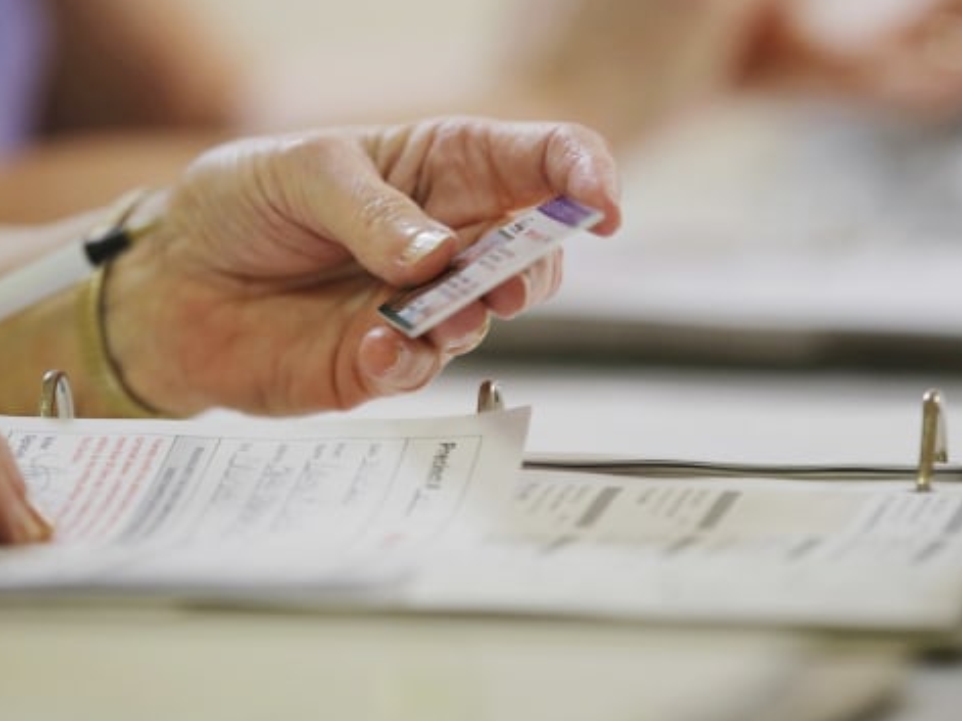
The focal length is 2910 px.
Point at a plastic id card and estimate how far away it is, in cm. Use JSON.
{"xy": [489, 264], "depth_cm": 70.0}
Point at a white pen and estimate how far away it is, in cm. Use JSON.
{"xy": [25, 284], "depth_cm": 80.3}
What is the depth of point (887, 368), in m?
1.042
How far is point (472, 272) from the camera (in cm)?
70.3
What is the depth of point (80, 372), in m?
0.795
